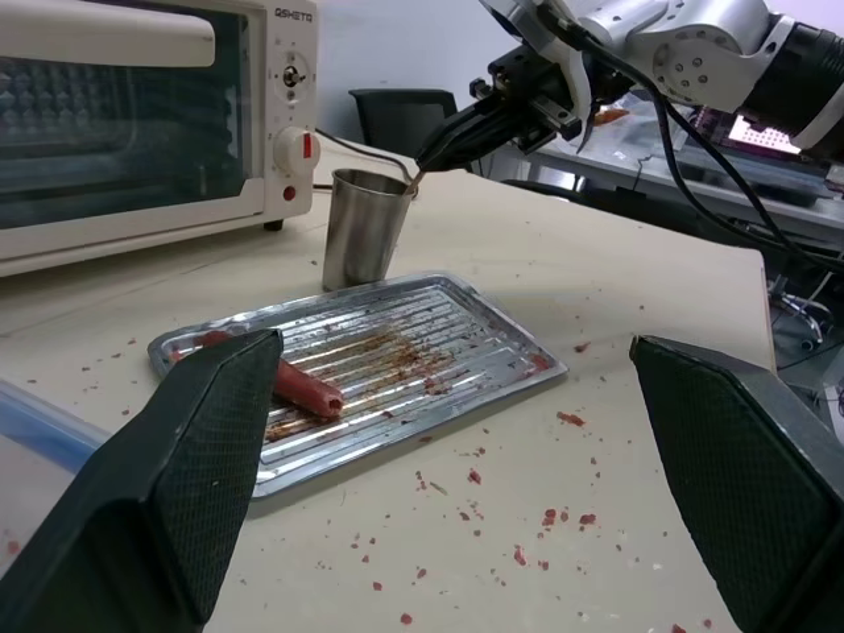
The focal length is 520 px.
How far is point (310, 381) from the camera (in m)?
0.270
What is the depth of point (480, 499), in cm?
23.4
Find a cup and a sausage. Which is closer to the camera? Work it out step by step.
Cup: at (371, 203), depth: about 35.1 cm
Sausage: at (297, 388), depth: about 26.6 cm
Depths: 26.6 < 35.1
Closer to the camera: sausage
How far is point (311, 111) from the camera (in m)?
0.431
